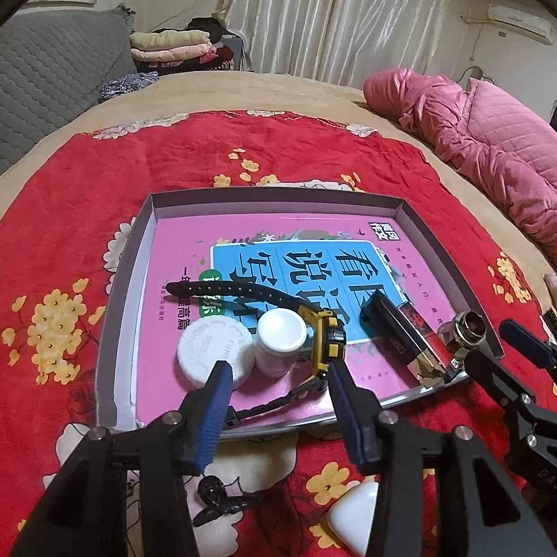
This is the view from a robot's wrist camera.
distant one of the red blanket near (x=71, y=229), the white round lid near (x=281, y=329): the red blanket
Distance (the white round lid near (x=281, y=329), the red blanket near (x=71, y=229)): 27.0 cm
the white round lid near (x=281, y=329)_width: 2.6 cm
